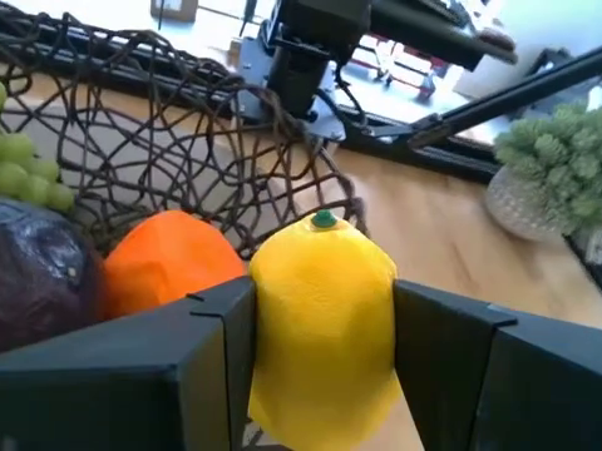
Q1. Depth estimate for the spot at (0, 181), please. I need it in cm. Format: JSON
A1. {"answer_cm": 21.0}

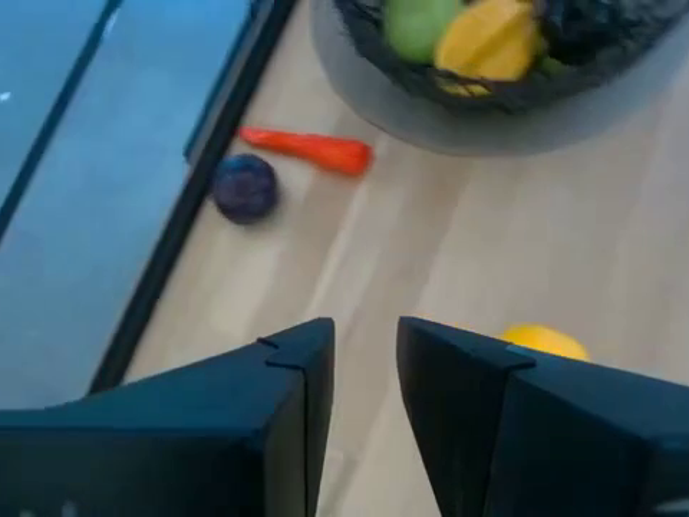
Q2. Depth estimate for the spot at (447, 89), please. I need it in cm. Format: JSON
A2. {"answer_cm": 41.1}

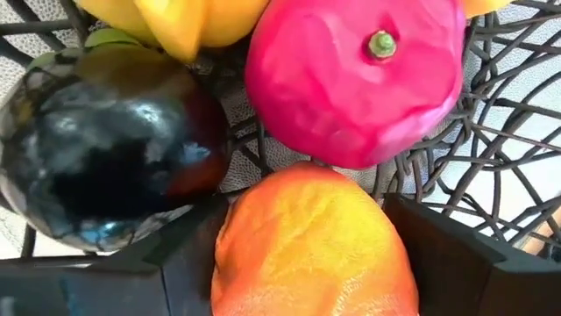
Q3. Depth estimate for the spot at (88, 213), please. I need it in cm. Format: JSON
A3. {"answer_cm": 7.1}

